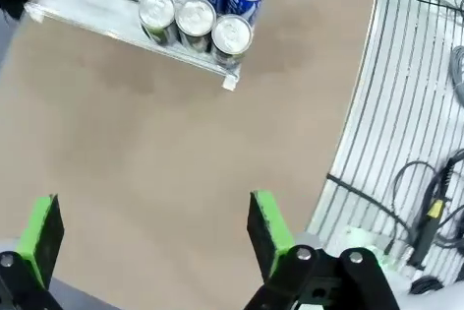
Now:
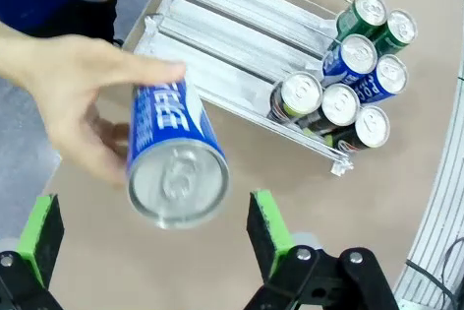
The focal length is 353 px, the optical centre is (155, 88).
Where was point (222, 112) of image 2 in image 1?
[114, 41]
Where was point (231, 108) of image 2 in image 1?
[118, 36]
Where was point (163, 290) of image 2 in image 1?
[79, 208]
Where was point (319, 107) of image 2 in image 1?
[174, 21]
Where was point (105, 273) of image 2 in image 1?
[31, 195]
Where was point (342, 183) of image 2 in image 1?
[238, 98]
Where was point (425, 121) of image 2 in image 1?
[333, 33]
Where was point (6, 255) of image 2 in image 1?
on the gripper
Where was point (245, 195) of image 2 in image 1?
[140, 114]
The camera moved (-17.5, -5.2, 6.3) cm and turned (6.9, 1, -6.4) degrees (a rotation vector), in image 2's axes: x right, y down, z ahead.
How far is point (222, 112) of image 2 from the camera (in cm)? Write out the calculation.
Match in image 1: (114, 41)
Lens distortion: small
Without the rotation = (114, 41) rotated by (-6.9, -1, 6.4) degrees = (111, 79)
Parallax in x = 111 - 222 = -111 px
Pixels from centre = 111 - 155 = -44 px
Depth = (focal length * move right - pixels from centre * move ahead) / parallax = (353 * (-17.5) - (-44) * 6.3) / (-111) = (-6177.5 - (-277.2)) / (-111) = -5900.3 / (-111) = 53.2 cm
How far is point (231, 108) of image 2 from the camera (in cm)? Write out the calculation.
Match in image 1: (118, 36)
Lens distortion: small
Without the rotation = (118, 36) rotated by (-6.9, -1, 6.4) degrees = (116, 75)
Parallax in x = 116 - 231 = -115 px
Pixels from centre = 116 - 155 = -39 px
Depth = (focal length * move right - pixels from centre * move ahead) / parallax = (353 * (-17.5) - (-39) * 6.3) / (-115) = (-6177.5 - (-245.7)) / (-115) = -5931.8 / (-115) = 51.6 cm
